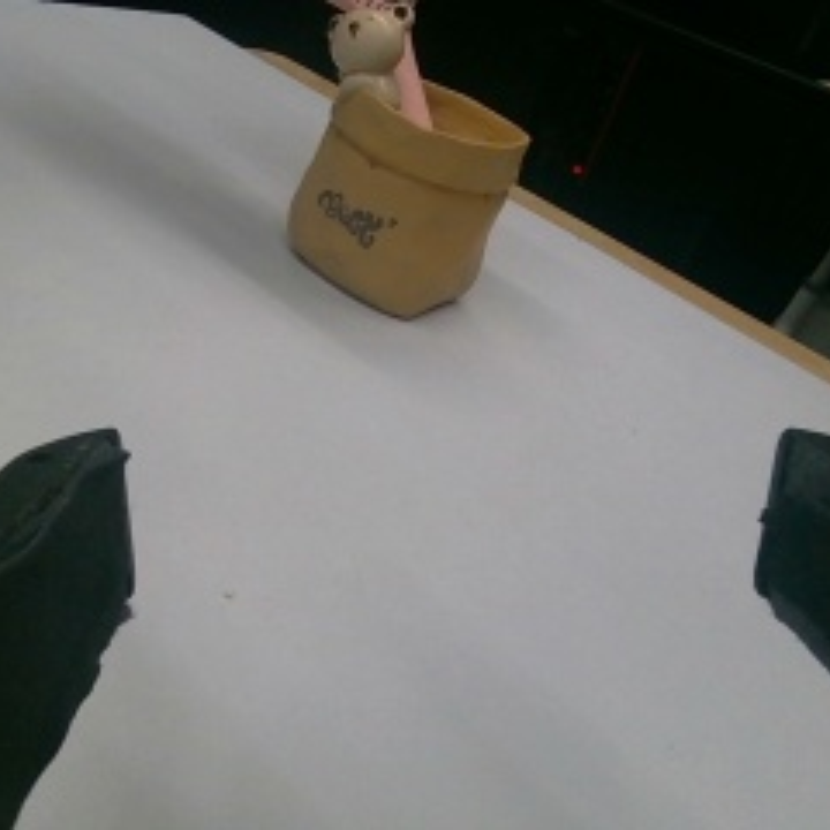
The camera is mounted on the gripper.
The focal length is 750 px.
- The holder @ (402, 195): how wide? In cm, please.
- Approximately 7.5 cm
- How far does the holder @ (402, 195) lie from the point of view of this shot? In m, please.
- Approximately 0.284 m
